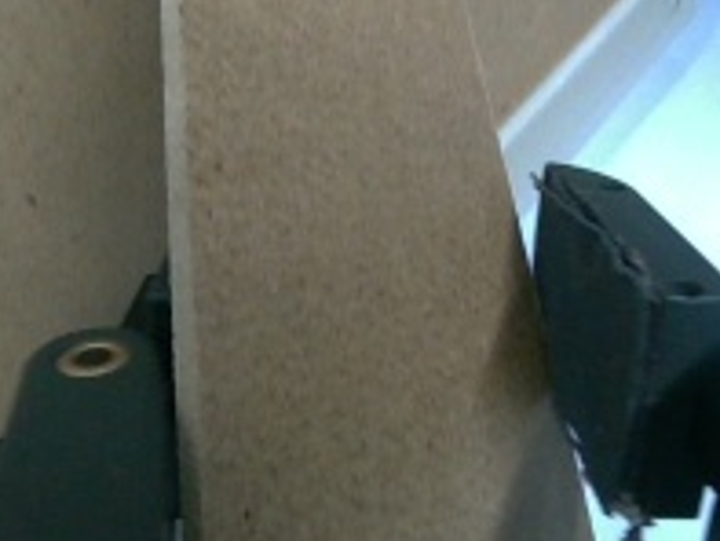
**Distance of point 674,246 from camera < 0.2 meters? (Y/N)**
Y

**Report the depth value at point 465,466.**
Roughly 0.082 meters from the viewpoint.

**Please estimate how far point 465,466 lies from point 338,82.**
Around 0.044 meters.

**What's the distance from my viewpoint to point 656,118?**
Approximately 0.220 meters.

**Range to point 634,378?**
I'd estimate 0.076 meters.

**distance from camera to point 579,403?**
Estimated at 0.085 meters.

**In this photo, does point 338,82 lie less than 0.06 meters from the point the shot was taken from? (Y/N)**
N

**Measure point 634,378 to point 469,316, straight line.**
About 0.019 meters, straight-line.

